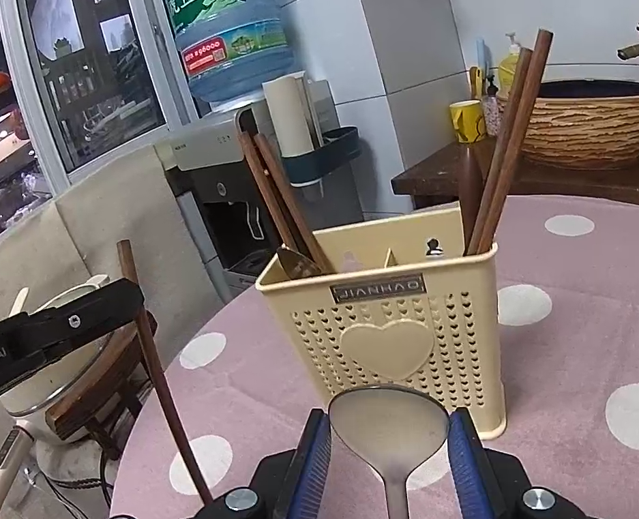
Query: Compute the depth of point (x=635, y=236) in camera coordinates. Measure in centimetres. Number only.
Result: 42.4
Query: Which one's nearer, point (x=127, y=219) or point (x=251, y=459)?
Result: point (x=251, y=459)
Query: How much more depth does point (x=544, y=142) have than point (x=327, y=372)? Measure in centimetres. Number only.
Result: 39.3
